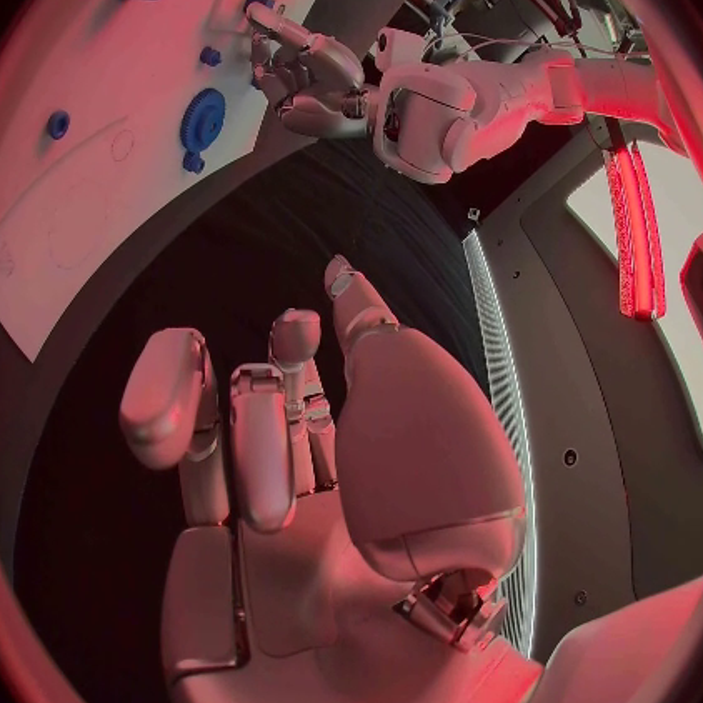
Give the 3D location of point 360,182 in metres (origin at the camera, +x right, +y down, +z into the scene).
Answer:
(0.069, -1.030, 1.524)

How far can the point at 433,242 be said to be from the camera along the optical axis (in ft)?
6.335

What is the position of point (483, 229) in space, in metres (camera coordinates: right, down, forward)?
(1.753, -1.311, 2.509)

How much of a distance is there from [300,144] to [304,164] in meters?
0.831

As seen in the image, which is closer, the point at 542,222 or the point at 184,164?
the point at 184,164

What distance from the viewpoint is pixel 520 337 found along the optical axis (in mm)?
1462

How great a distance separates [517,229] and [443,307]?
1.511 metres

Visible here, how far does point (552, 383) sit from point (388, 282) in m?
1.188

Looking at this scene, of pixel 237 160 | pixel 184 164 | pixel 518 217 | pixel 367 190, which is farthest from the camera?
pixel 518 217

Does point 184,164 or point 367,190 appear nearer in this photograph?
point 184,164

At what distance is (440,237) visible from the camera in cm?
213.8

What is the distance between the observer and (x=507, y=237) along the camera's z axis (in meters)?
2.055

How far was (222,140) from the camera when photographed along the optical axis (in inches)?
8.83

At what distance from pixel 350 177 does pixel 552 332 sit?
1.721 meters

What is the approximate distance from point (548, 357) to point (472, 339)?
604 millimetres

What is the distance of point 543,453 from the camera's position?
96.4 cm

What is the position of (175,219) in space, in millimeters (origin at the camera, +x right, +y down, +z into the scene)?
(-243, -149, 234)

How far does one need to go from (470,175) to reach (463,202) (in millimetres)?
302

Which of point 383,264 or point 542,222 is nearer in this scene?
point 383,264

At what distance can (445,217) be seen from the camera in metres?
2.623

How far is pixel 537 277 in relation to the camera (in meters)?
1.510

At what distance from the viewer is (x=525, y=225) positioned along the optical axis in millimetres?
1839

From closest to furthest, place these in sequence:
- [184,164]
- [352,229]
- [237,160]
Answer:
1. [184,164]
2. [237,160]
3. [352,229]
